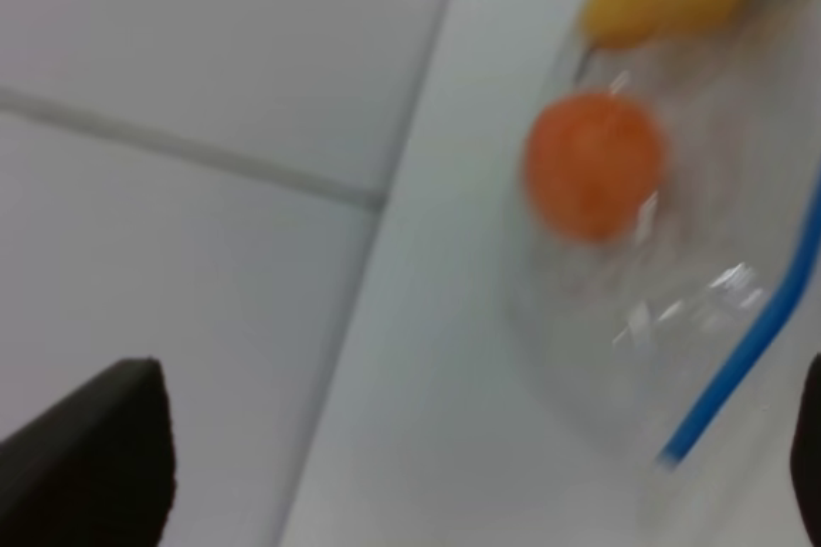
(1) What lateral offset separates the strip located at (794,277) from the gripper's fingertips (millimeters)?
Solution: right by 154
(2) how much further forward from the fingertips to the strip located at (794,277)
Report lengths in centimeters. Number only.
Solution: 25.7
